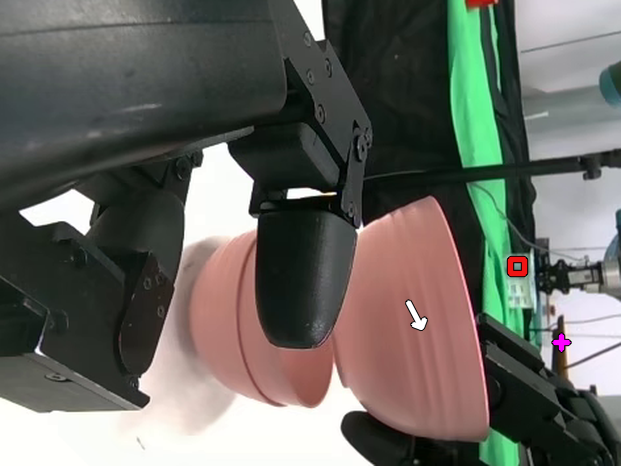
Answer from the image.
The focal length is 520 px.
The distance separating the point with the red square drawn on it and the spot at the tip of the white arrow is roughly 950 mm.
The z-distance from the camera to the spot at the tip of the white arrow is 212 mm.
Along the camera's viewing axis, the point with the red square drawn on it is 1082 mm out.
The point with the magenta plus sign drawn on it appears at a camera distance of 1293 mm.
